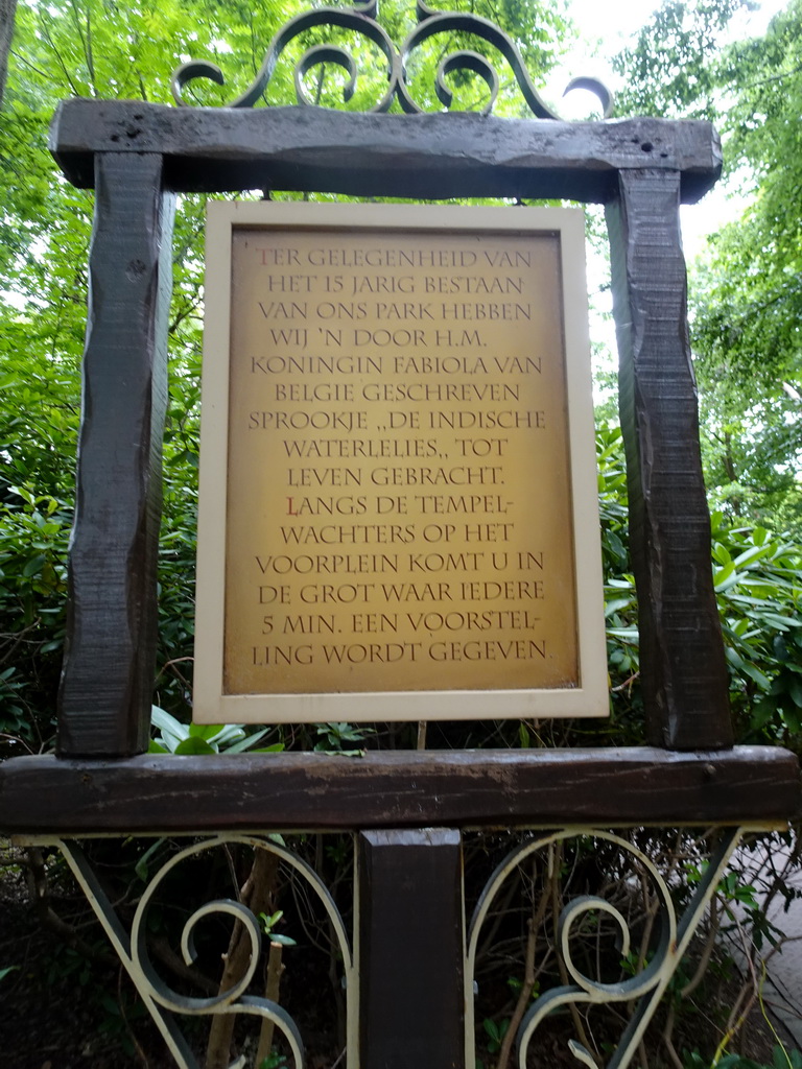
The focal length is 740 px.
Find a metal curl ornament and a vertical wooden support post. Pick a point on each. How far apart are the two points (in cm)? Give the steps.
Metal curl ornament: pixel (305, 61), depth ≈ 123.9 cm
Vertical wooden support post: pixel (119, 465), depth ≈ 109.8 cm
Gap across the image ≈ 73.7 cm
Depth gap = 123.9 - 109.8 = 14.1 cm
Straight-line distance = √(gap across the image² + depth gap²) = √(73.7² + 14.1²) = 75.0 cm
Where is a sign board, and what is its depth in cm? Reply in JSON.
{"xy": [395, 468], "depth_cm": 115.6}
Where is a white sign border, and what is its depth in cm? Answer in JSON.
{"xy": [218, 479], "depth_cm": 112.4}
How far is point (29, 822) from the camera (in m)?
1.00
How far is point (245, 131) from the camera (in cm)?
118.5
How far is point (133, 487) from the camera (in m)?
1.09
